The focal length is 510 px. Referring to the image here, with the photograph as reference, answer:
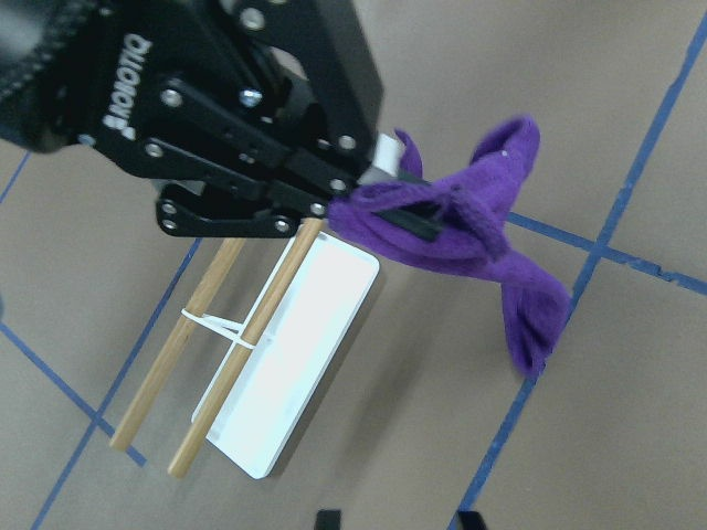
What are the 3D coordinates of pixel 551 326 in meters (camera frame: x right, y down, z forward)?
(0.162, 0.052, 0.421)

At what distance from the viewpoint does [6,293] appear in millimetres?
736

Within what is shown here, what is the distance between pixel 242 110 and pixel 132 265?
0.54 meters

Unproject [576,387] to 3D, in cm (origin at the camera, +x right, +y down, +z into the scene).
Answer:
(17.9, 10.0, 41.3)

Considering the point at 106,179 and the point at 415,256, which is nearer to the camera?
the point at 415,256

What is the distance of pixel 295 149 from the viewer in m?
0.18

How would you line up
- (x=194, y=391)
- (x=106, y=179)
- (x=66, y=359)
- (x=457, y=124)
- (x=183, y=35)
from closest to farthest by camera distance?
(x=183, y=35) < (x=457, y=124) < (x=194, y=391) < (x=66, y=359) < (x=106, y=179)

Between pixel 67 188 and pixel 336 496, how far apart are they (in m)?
0.59

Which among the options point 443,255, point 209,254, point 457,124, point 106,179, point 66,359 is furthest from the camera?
point 106,179

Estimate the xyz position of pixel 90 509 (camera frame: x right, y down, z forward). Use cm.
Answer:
(-29.7, 27.7, 57.1)

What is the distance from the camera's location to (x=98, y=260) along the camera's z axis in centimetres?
67.7

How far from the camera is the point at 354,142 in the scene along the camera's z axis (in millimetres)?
177

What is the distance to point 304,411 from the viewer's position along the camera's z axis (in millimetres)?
501

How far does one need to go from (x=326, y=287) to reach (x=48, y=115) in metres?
0.38

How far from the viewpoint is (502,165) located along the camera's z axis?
0.24 m

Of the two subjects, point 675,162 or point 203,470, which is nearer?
point 675,162

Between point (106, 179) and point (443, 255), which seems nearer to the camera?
point (443, 255)

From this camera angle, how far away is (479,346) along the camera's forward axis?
452 mm

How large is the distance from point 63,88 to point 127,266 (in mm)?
534

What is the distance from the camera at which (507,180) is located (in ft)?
0.79

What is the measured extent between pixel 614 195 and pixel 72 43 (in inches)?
16.70

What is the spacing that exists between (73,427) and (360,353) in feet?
1.25

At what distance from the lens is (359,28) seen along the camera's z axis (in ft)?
0.52
